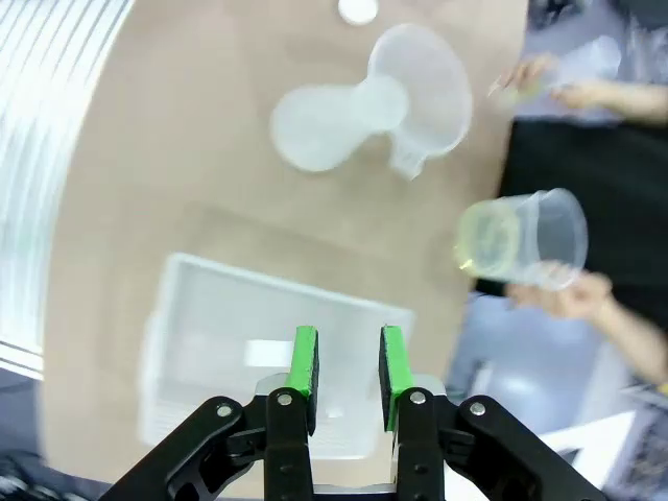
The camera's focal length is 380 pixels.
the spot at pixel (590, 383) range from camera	2634 mm
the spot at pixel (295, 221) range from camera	457 mm
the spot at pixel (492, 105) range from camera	564 mm
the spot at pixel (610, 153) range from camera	446 mm
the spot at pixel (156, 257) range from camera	392 mm
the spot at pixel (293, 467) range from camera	79 mm
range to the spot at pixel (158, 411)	410 mm
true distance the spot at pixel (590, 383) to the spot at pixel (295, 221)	3325 mm
